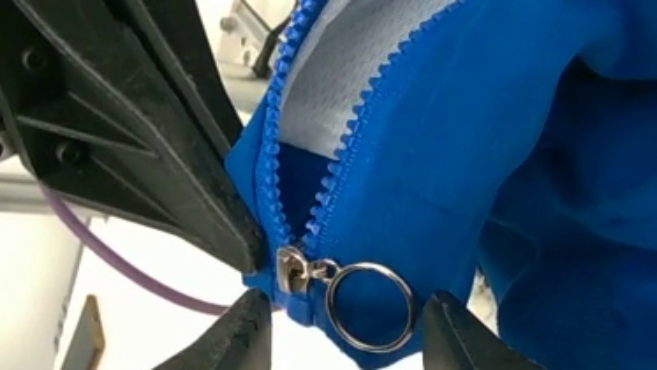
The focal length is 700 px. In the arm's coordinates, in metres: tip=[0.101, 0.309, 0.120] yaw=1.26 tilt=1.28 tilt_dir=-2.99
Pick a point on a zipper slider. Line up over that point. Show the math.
Zipper slider: pixel (293, 270)
Spot straight below the gripper: (375, 307)
Gap right in the image ≈ -0.012 m
Gap up in the image ≈ 0.009 m
Image right, in the arm's axes = (cos(yaw), sin(yaw)) = (cos(1.26), sin(1.26)) = (0.306, 0.952)
Image up, in the arm's axes = (-sin(yaw), cos(yaw)) = (-0.952, 0.306)
Move = gap right × image right + gap up × image up = -0.012 × (0.306, 0.952) + 0.009 × (-0.952, 0.306) = (-0.012, -0.009) m
New position = tip + move = (0.101, 0.309) + (-0.012, -0.009) = (0.089, 0.300) m
Length of the move = √((-0.012)² + (-0.009)²) = 0.015 m
Lined up already (within 0.02 m)? 0.015 < 0.02, so yes
